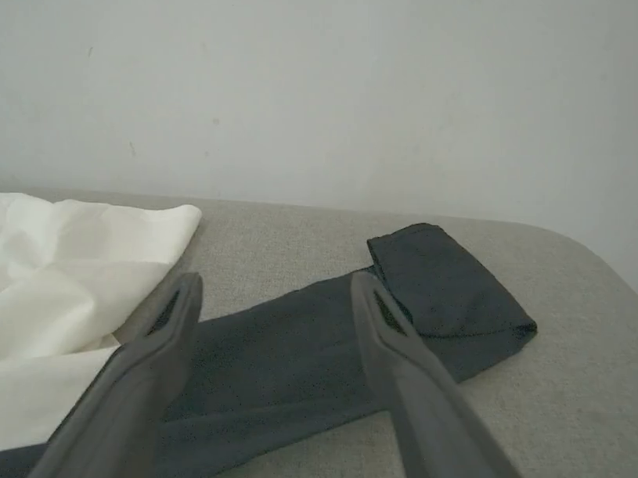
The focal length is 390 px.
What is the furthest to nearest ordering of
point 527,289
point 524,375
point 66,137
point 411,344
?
point 66,137, point 527,289, point 524,375, point 411,344

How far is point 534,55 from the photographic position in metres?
0.466

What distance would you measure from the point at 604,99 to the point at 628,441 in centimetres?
42.3

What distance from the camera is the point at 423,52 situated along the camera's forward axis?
1.513ft

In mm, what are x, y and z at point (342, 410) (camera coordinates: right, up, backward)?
(13, -95, -217)

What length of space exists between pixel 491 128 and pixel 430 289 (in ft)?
1.020

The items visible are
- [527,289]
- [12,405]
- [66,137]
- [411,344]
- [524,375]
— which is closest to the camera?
[411,344]

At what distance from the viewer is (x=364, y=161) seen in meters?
0.544

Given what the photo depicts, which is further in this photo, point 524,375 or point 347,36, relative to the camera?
point 347,36

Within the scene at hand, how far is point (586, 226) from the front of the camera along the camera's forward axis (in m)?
0.611

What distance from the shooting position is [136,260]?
0.983 feet

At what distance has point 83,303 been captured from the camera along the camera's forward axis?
22.5 centimetres

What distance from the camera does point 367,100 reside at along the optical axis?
0.494m

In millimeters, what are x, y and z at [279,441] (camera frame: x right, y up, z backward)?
(-20, -103, -196)

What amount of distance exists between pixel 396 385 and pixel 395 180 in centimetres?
50.5

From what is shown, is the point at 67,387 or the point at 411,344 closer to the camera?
the point at 411,344

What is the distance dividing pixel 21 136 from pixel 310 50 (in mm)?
432

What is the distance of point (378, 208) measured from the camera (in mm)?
591

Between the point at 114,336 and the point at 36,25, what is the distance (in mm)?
435

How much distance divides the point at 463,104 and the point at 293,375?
0.414m

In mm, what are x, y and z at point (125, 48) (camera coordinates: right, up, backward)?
(-238, 235, -450)

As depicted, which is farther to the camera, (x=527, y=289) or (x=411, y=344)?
(x=527, y=289)

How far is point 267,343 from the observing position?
248 mm
